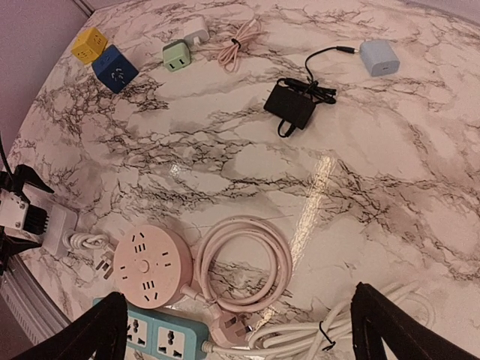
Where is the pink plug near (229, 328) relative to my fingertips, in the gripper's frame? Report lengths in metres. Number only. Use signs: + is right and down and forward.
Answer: -0.005, +0.146, +0.079
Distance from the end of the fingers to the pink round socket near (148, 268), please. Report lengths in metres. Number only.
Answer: 0.212
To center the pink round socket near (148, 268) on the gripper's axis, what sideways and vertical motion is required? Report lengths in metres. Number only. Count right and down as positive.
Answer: -0.099, +0.125
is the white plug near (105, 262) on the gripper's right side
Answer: no
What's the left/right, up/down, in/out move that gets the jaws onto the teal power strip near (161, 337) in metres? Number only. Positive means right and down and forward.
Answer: -0.081, +0.177, +0.079
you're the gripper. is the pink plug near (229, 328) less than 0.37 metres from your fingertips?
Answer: yes
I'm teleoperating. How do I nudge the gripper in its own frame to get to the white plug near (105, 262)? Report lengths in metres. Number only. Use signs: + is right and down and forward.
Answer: -0.174, +0.149, +0.166
